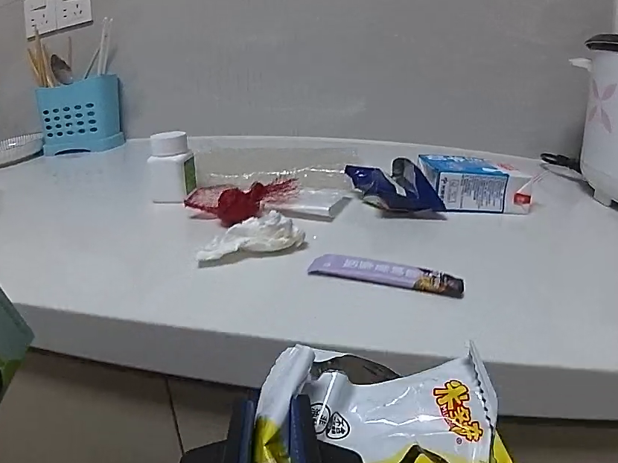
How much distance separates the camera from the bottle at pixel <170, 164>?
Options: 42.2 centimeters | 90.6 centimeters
42.2 centimeters

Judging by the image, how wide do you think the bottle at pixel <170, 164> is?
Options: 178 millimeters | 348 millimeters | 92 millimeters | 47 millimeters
47 millimeters

